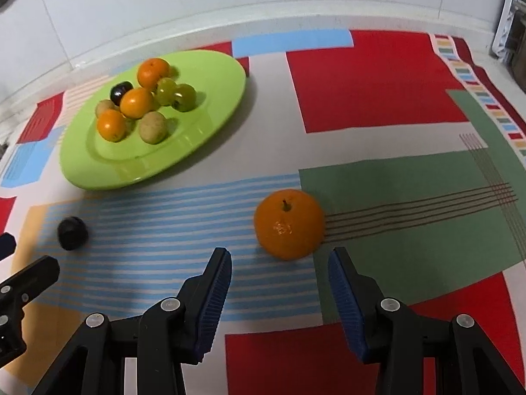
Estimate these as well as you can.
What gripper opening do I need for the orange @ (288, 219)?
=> Roughly 0.039 m.
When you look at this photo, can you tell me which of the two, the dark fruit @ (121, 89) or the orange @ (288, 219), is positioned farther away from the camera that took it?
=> The dark fruit.
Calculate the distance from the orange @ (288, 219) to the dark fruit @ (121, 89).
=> approx 0.255 m
